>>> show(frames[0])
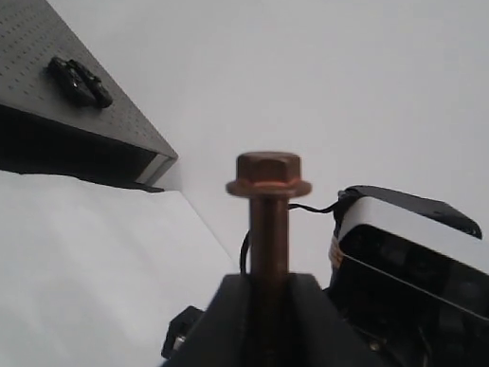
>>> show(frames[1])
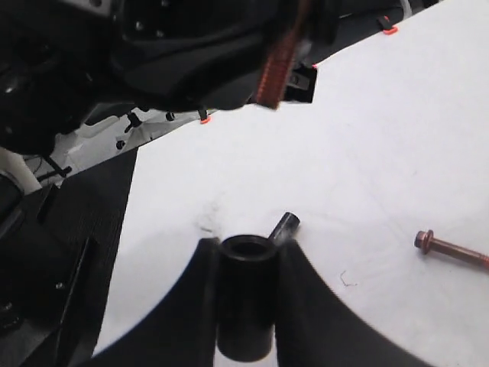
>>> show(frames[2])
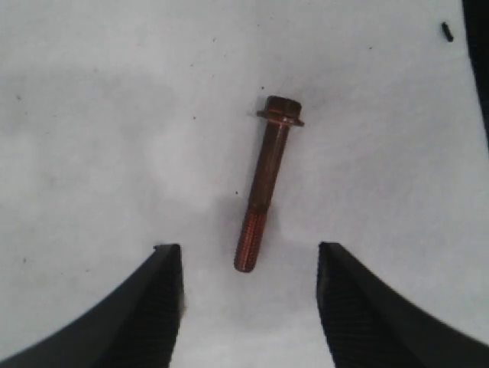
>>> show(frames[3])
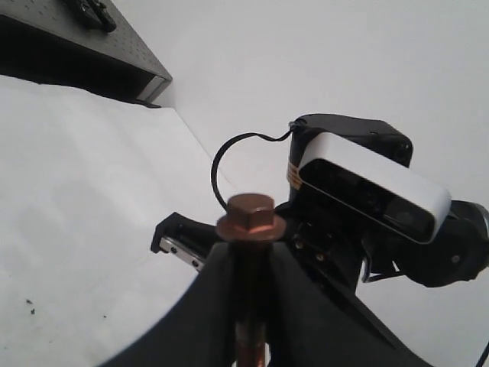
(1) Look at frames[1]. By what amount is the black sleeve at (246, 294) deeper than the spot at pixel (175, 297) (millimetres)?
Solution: 22 mm
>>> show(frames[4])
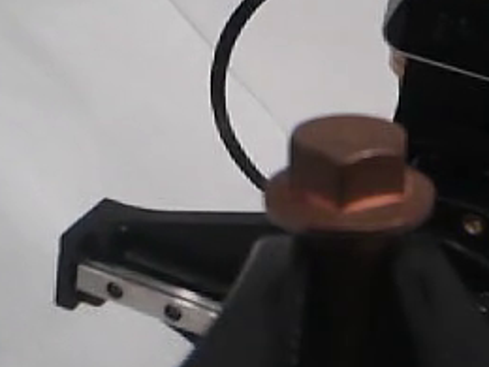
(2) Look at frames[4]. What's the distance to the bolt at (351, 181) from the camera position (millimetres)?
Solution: 97 mm
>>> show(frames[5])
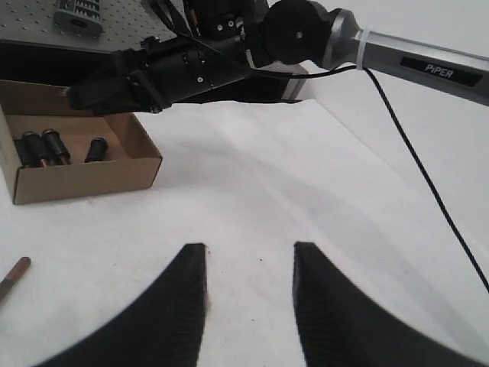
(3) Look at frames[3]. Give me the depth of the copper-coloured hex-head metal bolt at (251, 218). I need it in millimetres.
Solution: 97 mm
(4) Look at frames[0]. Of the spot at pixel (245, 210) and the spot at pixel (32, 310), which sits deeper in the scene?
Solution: the spot at pixel (245, 210)
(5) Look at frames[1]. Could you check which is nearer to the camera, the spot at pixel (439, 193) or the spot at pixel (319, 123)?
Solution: the spot at pixel (439, 193)
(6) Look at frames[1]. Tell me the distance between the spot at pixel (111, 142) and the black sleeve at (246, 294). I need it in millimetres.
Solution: 2502 mm
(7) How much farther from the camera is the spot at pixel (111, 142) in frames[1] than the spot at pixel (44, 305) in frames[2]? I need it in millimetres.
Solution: 2262 mm
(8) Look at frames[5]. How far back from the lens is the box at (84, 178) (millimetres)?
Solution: 396 mm
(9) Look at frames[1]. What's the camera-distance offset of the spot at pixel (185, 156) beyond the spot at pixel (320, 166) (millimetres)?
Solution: 147 mm
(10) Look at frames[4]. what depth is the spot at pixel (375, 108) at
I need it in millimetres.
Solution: 822 mm
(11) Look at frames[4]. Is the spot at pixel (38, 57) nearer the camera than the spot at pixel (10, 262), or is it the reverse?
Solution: the spot at pixel (10, 262)
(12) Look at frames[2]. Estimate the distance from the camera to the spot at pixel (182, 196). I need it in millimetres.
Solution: 172 mm
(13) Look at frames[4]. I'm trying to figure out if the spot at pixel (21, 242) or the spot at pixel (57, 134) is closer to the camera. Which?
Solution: the spot at pixel (21, 242)
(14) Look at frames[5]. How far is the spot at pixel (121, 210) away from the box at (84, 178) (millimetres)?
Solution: 55 mm
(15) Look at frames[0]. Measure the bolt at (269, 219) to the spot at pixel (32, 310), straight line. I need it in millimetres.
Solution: 383 mm
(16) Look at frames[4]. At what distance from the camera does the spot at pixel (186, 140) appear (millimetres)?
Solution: 699 mm
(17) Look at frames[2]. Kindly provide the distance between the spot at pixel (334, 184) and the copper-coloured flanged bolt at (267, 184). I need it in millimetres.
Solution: 32 mm
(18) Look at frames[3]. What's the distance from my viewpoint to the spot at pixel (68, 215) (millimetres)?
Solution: 404 mm
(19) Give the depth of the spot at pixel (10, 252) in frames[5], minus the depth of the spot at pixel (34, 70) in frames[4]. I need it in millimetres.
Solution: -283 mm
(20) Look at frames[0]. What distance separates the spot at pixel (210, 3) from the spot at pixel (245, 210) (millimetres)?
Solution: 423 mm
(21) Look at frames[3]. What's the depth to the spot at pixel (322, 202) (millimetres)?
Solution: 231 mm
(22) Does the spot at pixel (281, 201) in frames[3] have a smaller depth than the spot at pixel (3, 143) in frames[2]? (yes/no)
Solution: no
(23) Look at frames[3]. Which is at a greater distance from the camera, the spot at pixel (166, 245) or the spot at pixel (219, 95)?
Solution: the spot at pixel (219, 95)
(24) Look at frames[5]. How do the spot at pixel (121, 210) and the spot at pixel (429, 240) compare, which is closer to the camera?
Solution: the spot at pixel (121, 210)
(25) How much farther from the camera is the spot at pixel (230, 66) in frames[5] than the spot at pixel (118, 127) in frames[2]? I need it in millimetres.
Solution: 214 mm
